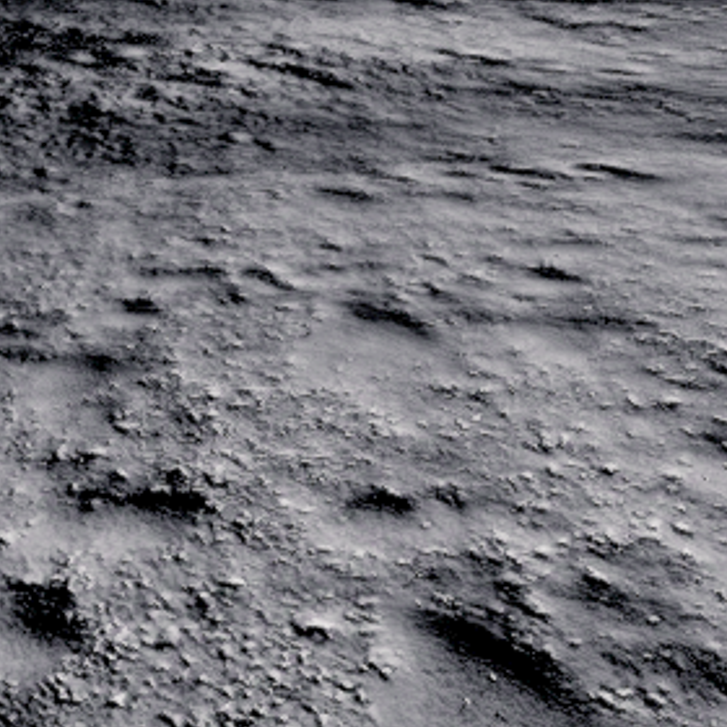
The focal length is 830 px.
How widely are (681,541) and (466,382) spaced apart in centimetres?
213

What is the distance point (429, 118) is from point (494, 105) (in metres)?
1.57

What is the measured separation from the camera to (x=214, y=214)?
10643 mm

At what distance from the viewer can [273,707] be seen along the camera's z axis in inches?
150

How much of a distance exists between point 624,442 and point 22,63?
2039 cm

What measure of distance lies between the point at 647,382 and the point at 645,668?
284 cm

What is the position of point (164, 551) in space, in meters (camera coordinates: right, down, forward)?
(-1.16, 1.08, 4.79)

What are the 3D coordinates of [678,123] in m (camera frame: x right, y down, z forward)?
(5.34, -4.12, 14.31)

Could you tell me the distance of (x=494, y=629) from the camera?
4210 mm

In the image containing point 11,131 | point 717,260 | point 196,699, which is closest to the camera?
point 196,699

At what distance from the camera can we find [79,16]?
26.4m

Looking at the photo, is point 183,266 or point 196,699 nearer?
point 196,699

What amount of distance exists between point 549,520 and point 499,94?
13.5 metres

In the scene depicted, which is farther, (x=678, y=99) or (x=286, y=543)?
(x=678, y=99)

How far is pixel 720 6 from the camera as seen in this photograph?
87.8 feet

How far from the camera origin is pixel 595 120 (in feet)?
48.1

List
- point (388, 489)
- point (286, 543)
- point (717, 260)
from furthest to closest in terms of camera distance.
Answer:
point (717, 260) → point (388, 489) → point (286, 543)

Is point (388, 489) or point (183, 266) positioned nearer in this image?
point (388, 489)

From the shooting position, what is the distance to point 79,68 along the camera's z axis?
66.0 ft

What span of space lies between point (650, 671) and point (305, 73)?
56.4 ft

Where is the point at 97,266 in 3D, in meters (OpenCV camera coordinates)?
(-2.99, -1.10, 9.11)

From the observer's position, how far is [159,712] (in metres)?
3.80

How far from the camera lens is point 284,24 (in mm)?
25044
